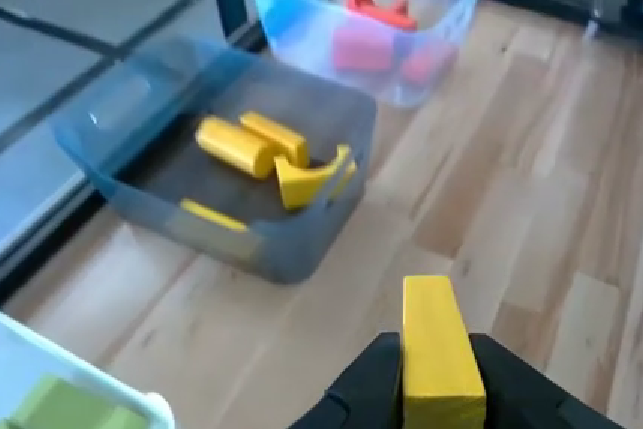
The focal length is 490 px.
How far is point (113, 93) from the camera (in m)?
0.36
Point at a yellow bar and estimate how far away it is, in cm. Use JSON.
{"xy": [439, 386], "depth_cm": 8.3}
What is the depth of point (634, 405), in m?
0.32
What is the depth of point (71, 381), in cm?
29.0
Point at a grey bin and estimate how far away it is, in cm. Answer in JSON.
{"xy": [155, 179], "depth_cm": 40.6}
